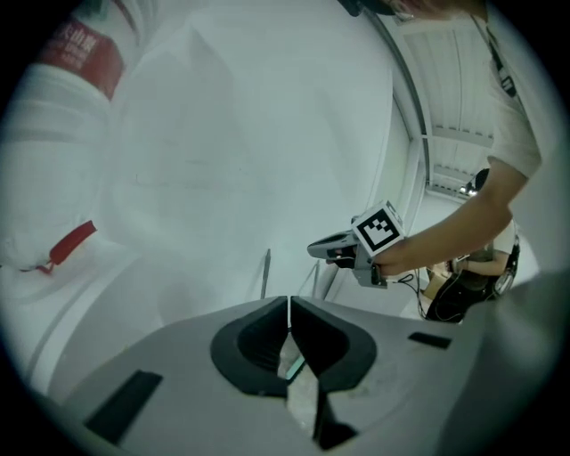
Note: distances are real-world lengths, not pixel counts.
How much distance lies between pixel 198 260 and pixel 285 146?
468mm

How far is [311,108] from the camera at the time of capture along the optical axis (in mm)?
387

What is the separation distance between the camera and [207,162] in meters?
0.301

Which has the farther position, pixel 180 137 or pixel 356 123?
pixel 356 123

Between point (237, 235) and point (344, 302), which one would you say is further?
point (344, 302)

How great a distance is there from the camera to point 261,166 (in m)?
0.386

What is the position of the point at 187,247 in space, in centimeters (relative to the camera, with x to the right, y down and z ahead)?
(-30.5, 5.7, 34.8)

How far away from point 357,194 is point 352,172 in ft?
0.555

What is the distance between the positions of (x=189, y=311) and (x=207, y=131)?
2.067ft

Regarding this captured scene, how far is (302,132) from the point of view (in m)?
0.411

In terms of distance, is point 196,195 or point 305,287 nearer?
point 196,195

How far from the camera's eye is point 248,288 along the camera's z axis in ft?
1.808

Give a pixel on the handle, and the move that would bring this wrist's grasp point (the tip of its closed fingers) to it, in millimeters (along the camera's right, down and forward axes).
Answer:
[265, 272], offset (-108, 139, 458)

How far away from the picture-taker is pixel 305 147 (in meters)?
0.442

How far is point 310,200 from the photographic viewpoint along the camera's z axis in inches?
21.87

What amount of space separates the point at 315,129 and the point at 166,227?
58.9 centimetres

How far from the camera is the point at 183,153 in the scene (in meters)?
0.258

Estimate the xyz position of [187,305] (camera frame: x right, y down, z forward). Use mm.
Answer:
(-391, 297, 405)
